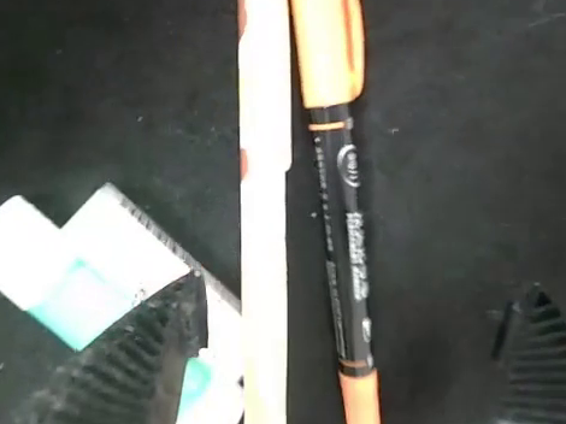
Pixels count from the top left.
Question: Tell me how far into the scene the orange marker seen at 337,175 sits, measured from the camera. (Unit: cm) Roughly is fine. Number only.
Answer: 14

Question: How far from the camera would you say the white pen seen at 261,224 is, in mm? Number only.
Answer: 136

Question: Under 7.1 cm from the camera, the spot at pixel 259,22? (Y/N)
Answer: N

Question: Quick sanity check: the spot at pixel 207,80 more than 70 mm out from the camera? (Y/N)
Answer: Y

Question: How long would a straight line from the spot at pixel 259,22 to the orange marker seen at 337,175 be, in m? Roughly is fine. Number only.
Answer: 0.04

